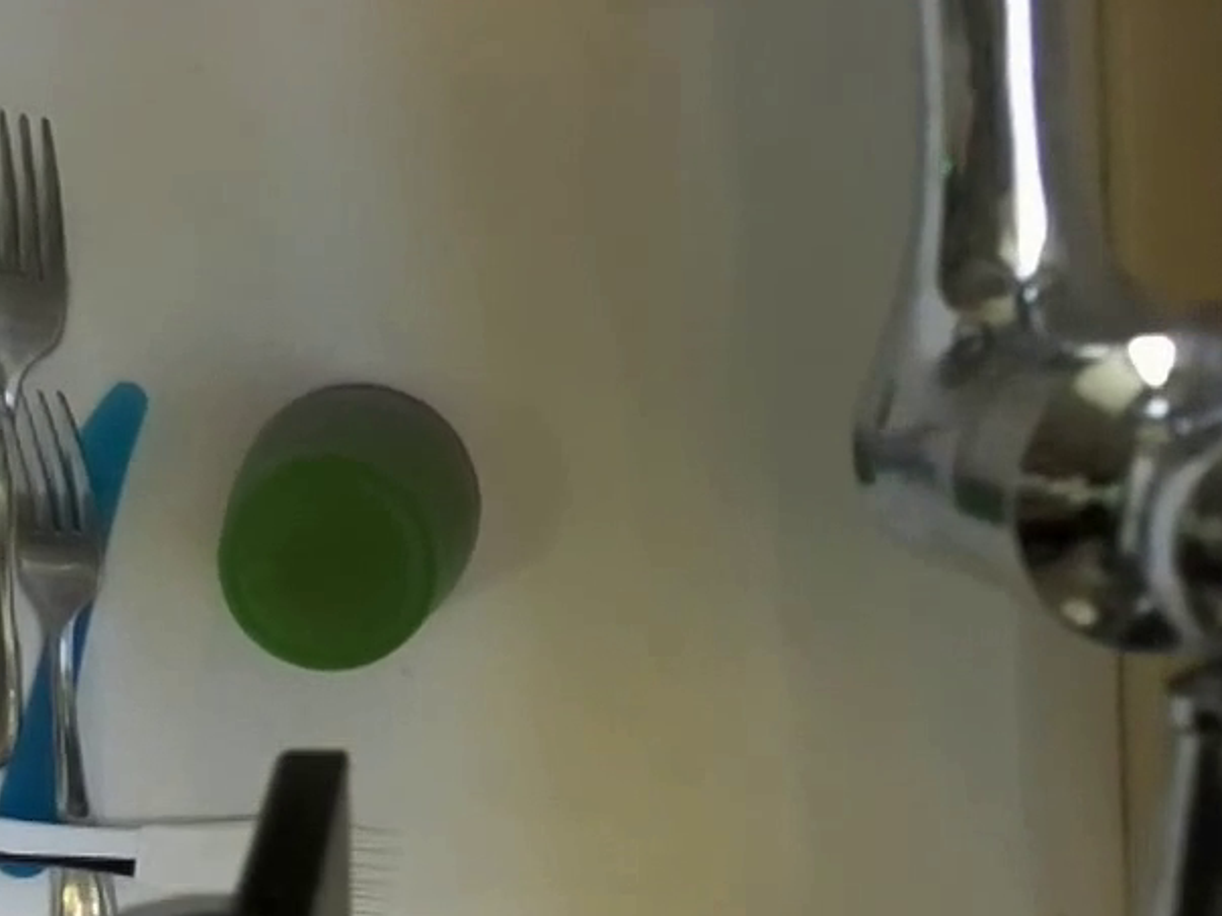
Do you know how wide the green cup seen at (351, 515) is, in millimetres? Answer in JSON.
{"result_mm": 64}
